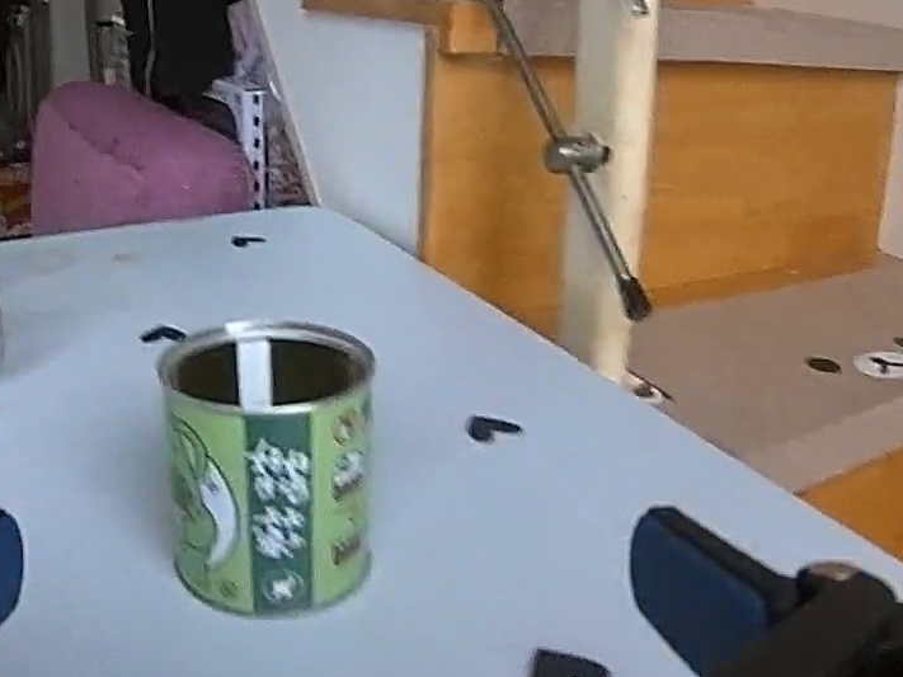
In this image, is the green can-shaped cup narrower than 2 inches?
A: No B: Yes
=> A: No
Do you think the green can-shaped cup or the purple seat is closer to the camera?
A: the green can-shaped cup B: the purple seat
=> A: the green can-shaped cup
If you measured straight from the purple seat @ (x=112, y=160) to the green can-shaped cup @ (x=267, y=441) with a ruler, what would you get?
A: 4.6 inches B: 32.4 inches C: 16.9 inches D: 8.8 inches
=> B: 32.4 inches
What is the maximum extent of the green can-shaped cup?
A: 0.9 inches B: 4.2 inches C: 1.9 inches D: 9.1 inches
=> B: 4.2 inches
